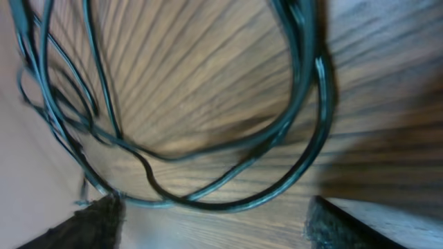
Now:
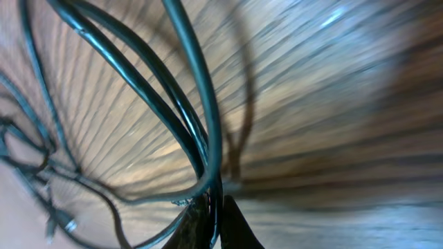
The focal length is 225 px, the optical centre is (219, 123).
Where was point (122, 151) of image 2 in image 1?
[169, 121]
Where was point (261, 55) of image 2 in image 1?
[340, 35]
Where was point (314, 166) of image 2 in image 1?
[377, 145]
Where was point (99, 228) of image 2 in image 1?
[133, 192]
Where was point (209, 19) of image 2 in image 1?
out of view
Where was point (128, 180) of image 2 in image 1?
[171, 149]
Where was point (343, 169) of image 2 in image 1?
[409, 149]
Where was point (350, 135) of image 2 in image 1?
[424, 118]
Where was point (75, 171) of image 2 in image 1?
[117, 137]
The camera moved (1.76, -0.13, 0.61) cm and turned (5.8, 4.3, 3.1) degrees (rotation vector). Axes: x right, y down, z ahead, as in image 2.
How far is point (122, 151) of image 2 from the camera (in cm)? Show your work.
Match in image 1: (169, 121)
Lens distortion: small
Corrected for the turn = (169, 121) rotated by (-5.8, -4.3, -3.1) degrees = (151, 147)
Parallax in x = 151 - 122 = 29 px
Pixels from centre = 151 - 219 = -68 px
Depth = (focal length * move right - pixels from centre * move ahead) / parallax = (225 * 1.76 - (-68) * 0.61) / 29 = (396 - (-41.48)) / 29 = 437.48 / 29 = 15.1 cm
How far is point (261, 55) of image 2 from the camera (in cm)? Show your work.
Match in image 1: (340, 35)
Lens distortion: small
Corrected for the turn = (340, 35) rotated by (-5.8, -4.3, -3.1) degrees = (311, 57)
Parallax in x = 311 - 261 = 50 px
Pixels from centre = 311 - 219 = 92 px
Depth = (focal length * move right - pixels from centre * move ahead) / parallax = (225 * 1.76 - 92 * 0.61) / 50 = (396 - 56.12) / 50 = 339.88 / 50 = 6.8 cm
